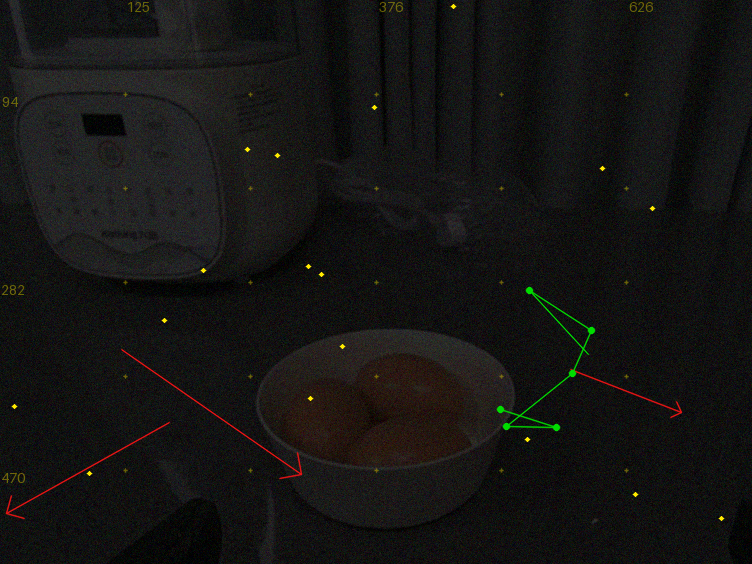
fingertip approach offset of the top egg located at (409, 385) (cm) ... 18.9
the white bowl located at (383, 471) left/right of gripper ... left
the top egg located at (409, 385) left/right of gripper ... left
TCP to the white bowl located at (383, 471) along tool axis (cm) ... 11.6
